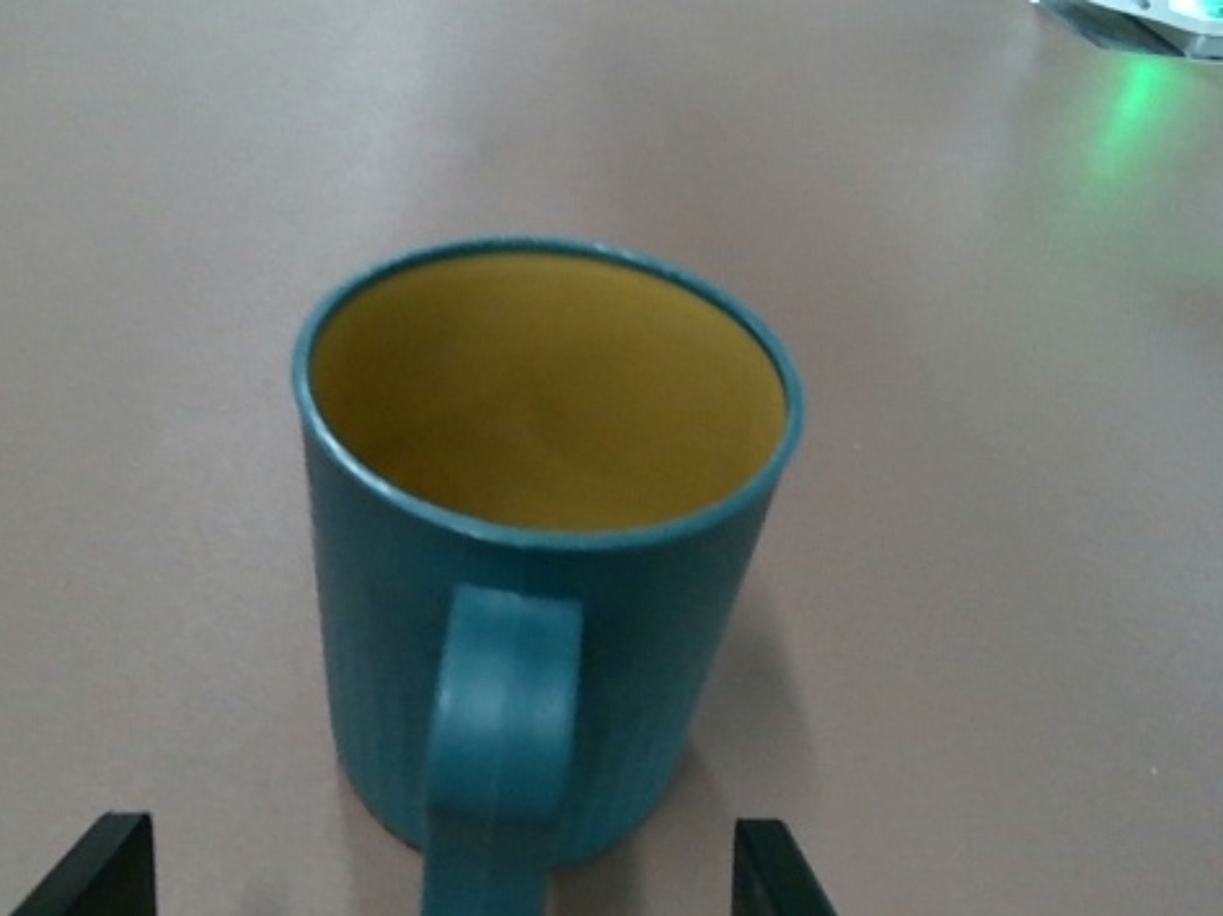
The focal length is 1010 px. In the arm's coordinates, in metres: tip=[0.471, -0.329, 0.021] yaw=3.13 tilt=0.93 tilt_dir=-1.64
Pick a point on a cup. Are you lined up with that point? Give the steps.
Cup: pixel (544, 549)
Spot straight below the gripper: (446, 835)
Offset right in the image ≈ 0.011 m
Offset up in the image ≈ 0.008 m
Image right, in the arm's axes = (cos(yaw), sin(yaw)) = (cos(3.13), sin(3.13)) = (-1.000, 0.012)
Image up, in the arm's axes = (-sin(yaw), cos(yaw)) = (-0.012, -1.000)
Move = offset right · image right + offset up · image up = 0.011 · (-1.000, 0.012) + 0.008 · (-0.012, -1.000) = (-0.011, -0.008) m
Target = tip + move = (0.471, -0.329) + (-0.011, -0.008) = (0.460, -0.337) m
Length of the move = √((-0.011)² + (-0.008)²) = 0.014 m
Lined up (within 0.02 m)? 0.014 < 0.02, so yes
